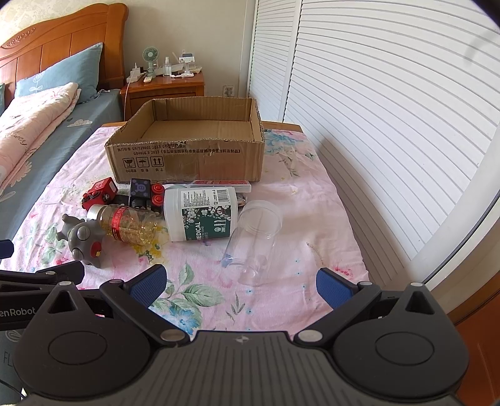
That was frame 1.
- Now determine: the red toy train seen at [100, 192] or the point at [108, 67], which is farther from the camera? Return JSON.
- {"estimate": "point at [108, 67]"}
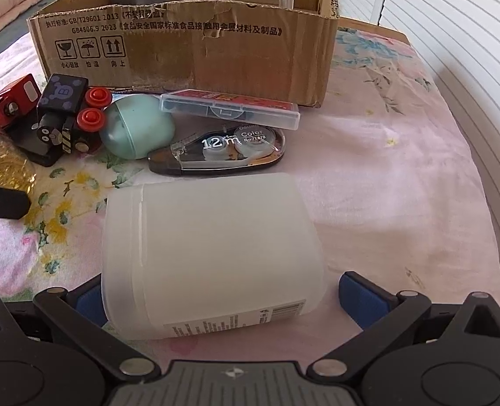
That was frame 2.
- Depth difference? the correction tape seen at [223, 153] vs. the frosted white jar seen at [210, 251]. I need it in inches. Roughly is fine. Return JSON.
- {"estimate_in": 3}
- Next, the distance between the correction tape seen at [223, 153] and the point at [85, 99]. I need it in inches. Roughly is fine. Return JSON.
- {"estimate_in": 4}
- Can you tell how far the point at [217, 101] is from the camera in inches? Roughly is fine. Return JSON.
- {"estimate_in": 8}
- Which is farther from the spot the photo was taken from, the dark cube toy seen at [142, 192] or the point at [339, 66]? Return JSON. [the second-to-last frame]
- {"estimate": "point at [339, 66]"}
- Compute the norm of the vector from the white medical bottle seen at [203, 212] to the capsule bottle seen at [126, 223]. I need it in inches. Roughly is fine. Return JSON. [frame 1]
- {"estimate_in": 4}
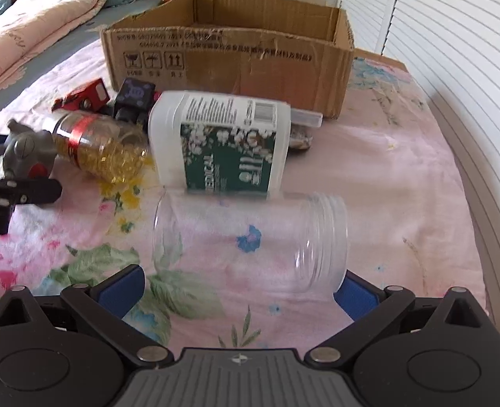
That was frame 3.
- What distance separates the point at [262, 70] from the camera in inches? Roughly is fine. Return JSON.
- {"estimate_in": 10}
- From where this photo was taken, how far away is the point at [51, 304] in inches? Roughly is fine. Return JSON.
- {"estimate_in": 3}
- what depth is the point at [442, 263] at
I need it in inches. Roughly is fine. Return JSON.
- {"estimate_in": 7}
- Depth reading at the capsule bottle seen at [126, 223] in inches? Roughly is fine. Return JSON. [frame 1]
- {"estimate_in": 10}
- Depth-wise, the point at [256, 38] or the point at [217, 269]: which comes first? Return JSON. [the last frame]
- {"estimate": "point at [217, 269]"}
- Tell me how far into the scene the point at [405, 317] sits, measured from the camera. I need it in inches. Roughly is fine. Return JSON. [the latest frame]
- {"estimate_in": 3}
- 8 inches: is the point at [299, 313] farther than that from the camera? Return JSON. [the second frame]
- {"estimate": false}
